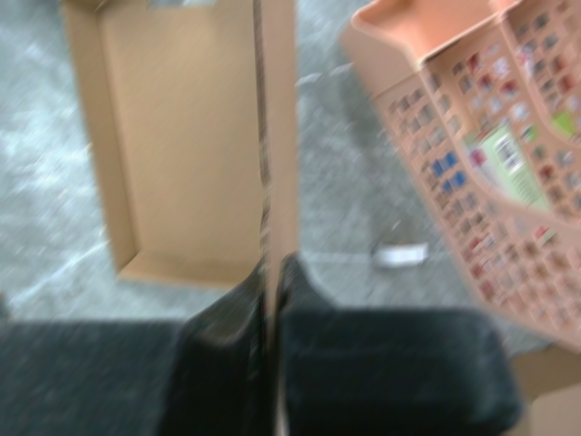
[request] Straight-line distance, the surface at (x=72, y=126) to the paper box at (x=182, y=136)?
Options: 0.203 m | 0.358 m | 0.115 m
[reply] 0.115 m
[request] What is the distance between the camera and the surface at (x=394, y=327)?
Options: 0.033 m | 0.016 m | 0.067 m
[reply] 0.033 m
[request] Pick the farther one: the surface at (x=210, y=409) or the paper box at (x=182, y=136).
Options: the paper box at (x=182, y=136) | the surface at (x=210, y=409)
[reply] the paper box at (x=182, y=136)
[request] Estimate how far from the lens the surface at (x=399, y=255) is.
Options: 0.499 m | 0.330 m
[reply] 0.330 m
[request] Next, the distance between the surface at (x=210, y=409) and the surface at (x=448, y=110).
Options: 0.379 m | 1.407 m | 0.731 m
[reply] 0.379 m
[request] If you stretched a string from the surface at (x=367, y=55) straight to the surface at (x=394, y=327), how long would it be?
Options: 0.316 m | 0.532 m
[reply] 0.316 m
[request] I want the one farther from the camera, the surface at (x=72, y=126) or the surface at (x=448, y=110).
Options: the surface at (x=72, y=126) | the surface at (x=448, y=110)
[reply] the surface at (x=448, y=110)
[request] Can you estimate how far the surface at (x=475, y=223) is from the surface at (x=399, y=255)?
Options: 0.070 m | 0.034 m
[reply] 0.070 m
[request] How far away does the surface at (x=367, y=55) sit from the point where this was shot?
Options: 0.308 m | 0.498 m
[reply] 0.308 m
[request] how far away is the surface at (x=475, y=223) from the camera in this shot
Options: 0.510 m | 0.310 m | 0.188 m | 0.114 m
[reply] 0.310 m
